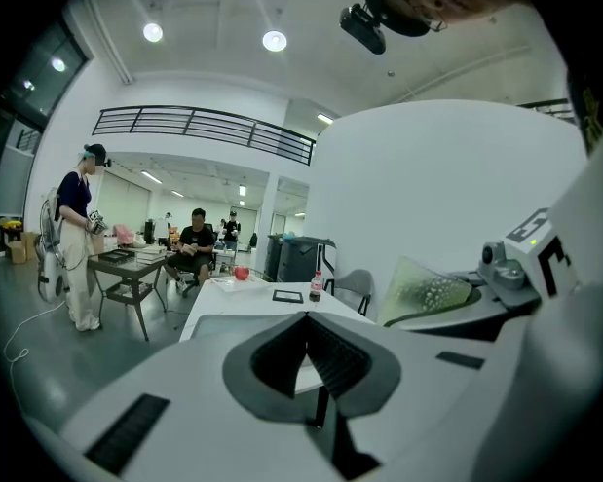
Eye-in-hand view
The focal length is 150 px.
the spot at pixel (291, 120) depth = 3.741 metres
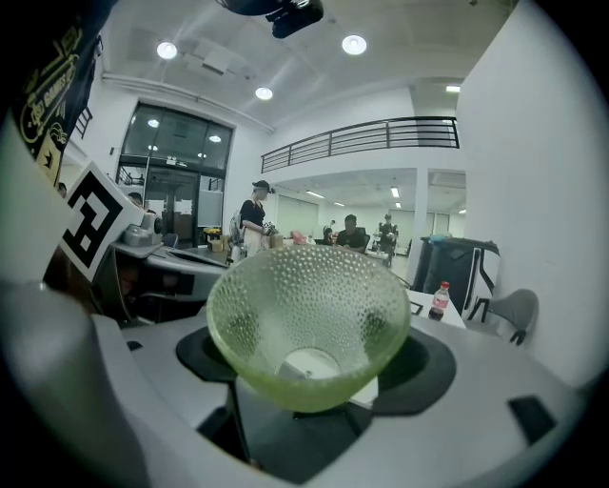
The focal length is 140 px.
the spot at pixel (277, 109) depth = 4.084 metres
